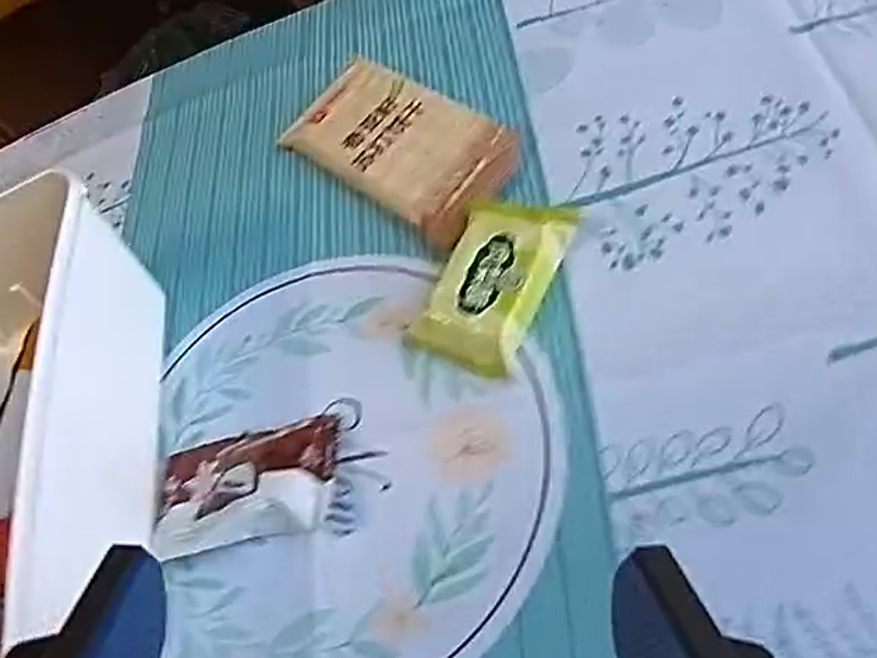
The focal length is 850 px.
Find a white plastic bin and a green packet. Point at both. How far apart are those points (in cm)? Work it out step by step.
White plastic bin: pixel (87, 485), depth ≈ 29.9 cm
Green packet: pixel (490, 290), depth ≈ 32.0 cm
Gap in the image plane ≈ 16.7 cm
Depth gap = 32.0 - 29.9 = 2.1 cm
Straight-line distance = √(gap in the image plane² + depth gap²) = √(16.7² + 2.1²) = 16.8 cm
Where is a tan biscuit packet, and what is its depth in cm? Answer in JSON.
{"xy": [396, 140], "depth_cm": 38.4}
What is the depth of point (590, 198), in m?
0.34
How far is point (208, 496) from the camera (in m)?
0.33
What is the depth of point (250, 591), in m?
0.31
